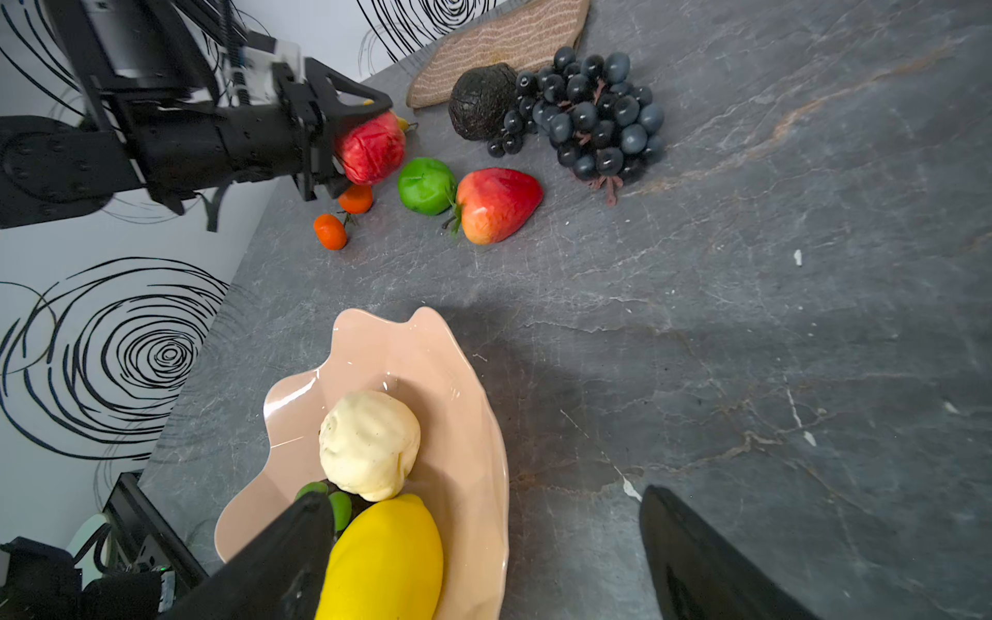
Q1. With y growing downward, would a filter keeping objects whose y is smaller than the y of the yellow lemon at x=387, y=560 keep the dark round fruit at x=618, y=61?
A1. Yes.

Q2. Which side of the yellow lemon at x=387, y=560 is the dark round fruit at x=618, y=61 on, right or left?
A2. Right.

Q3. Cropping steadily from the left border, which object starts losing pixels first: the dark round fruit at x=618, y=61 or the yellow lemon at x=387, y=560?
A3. The yellow lemon.

